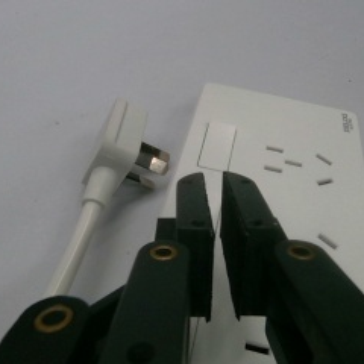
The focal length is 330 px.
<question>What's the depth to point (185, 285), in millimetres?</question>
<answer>60</answer>
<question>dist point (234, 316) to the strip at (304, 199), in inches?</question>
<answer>2.4</answer>
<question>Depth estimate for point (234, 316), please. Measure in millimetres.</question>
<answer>102</answer>
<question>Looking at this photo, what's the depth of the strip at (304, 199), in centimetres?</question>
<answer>13.9</answer>
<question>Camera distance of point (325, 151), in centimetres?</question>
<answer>15.8</answer>
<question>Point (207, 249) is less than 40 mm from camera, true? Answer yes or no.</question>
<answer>No.</answer>
